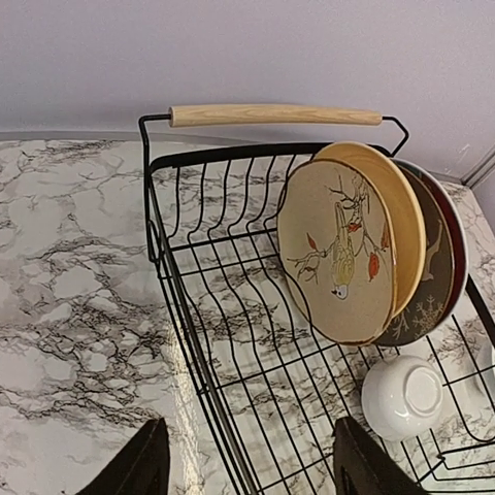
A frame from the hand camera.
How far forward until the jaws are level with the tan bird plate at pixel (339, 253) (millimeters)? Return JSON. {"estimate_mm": 266}
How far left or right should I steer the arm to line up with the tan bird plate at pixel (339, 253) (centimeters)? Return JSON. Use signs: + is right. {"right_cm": 9.4}
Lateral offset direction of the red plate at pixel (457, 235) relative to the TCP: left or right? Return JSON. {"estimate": "right"}
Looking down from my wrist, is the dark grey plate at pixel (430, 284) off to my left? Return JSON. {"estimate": false}
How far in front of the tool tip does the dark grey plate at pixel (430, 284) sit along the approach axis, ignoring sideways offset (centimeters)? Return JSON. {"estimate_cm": 21.0}
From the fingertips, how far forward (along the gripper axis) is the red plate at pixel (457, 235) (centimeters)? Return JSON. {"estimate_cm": 20.7}
